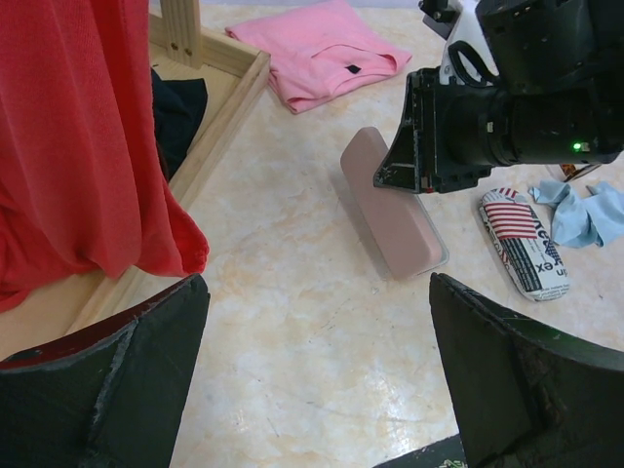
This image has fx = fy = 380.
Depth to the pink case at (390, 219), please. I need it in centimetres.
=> 40 centimetres
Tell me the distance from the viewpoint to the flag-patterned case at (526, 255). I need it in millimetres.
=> 466 millimetres
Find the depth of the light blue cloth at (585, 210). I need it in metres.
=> 0.55 metres
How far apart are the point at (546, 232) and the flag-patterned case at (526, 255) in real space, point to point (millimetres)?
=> 52 millimetres
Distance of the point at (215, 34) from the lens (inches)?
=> 20 inches
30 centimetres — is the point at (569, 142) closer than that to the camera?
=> yes
